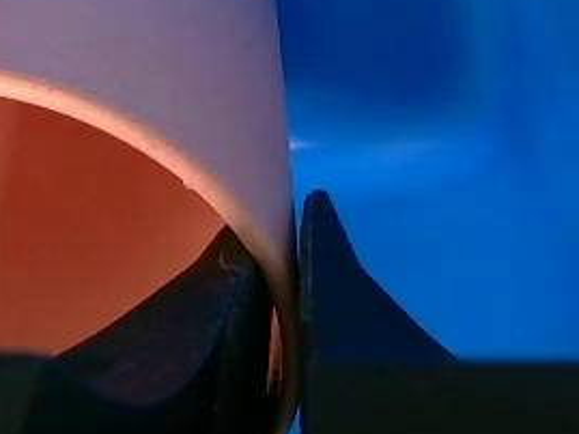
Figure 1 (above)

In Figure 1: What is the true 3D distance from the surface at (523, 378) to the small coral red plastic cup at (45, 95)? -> 8.2 centimetres.
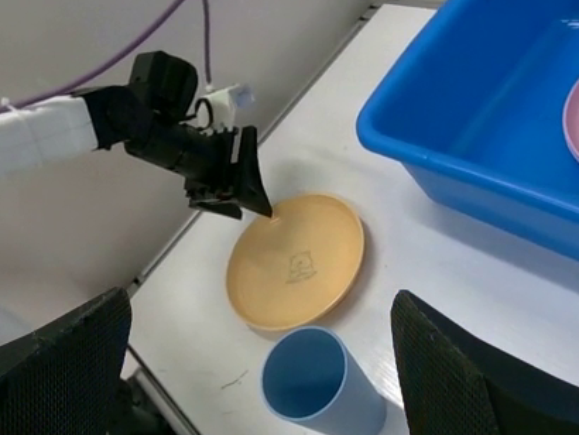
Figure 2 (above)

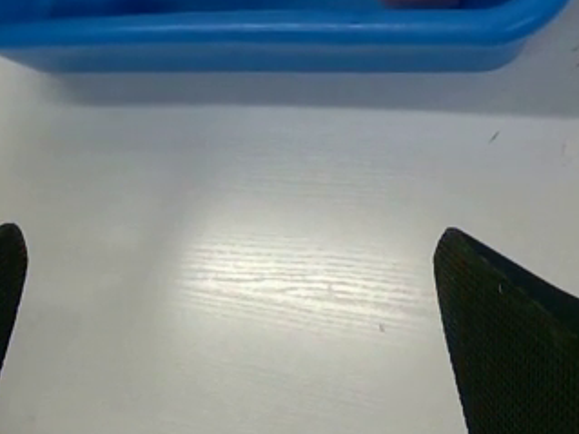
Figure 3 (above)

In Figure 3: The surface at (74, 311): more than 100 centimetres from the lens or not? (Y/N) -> N.
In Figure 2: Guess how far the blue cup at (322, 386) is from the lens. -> 55.1 centimetres.
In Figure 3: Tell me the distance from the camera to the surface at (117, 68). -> 61.3 centimetres.
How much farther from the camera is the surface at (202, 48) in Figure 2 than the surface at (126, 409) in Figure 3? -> 27.4 centimetres.
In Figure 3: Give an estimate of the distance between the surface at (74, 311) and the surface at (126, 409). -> 9.4 centimetres.
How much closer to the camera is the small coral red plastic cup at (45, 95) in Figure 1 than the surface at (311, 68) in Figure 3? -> 45.2 centimetres.
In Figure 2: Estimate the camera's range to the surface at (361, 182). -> 75.0 centimetres.
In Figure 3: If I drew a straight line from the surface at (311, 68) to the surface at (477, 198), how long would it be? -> 16.1 centimetres.
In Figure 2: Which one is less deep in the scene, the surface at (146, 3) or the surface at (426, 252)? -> The surface at (426, 252).
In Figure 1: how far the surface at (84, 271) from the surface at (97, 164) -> 2.6 centimetres.
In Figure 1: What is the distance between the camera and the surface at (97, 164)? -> 19.6 centimetres.
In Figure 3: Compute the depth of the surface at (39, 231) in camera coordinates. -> 63.1 centimetres.
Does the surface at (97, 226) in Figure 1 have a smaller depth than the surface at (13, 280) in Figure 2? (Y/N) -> Y.
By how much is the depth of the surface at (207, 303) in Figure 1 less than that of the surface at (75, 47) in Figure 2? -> 63.8 centimetres.
